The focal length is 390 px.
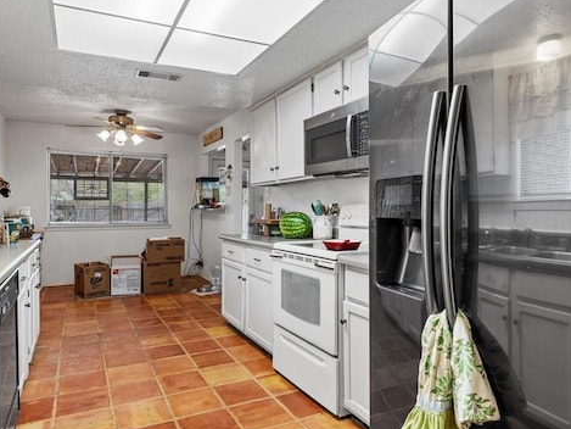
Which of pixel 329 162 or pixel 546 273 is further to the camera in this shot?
pixel 329 162

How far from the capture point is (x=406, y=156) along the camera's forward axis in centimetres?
124

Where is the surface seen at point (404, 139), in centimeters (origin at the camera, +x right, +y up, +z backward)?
(37, 23, -124)

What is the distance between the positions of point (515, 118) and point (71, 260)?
5.88 metres

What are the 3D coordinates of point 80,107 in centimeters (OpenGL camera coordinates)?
(-240, 125, -445)

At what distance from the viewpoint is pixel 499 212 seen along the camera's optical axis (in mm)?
927

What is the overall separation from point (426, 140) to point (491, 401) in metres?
0.67

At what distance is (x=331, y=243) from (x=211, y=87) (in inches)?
80.3

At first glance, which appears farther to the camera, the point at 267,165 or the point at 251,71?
the point at 267,165

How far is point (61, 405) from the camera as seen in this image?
2281 mm

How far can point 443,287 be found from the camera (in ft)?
3.46

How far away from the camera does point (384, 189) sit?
1349 mm

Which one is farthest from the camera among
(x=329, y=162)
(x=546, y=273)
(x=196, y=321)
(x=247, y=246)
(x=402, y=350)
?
(x=196, y=321)

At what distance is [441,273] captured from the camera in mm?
1065

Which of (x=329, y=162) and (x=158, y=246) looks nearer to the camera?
(x=329, y=162)

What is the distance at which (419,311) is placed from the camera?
1.20 metres

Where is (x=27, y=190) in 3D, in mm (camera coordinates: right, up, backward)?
(-3582, 330, -5243)

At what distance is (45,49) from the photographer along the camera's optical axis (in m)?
2.62

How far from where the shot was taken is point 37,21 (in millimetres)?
2211

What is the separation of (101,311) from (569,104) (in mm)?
4536

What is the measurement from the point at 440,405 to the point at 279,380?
5.95 ft

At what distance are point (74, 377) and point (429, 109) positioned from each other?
2.80 metres

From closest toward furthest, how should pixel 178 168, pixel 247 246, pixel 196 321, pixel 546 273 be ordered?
pixel 546 273 → pixel 247 246 → pixel 196 321 → pixel 178 168
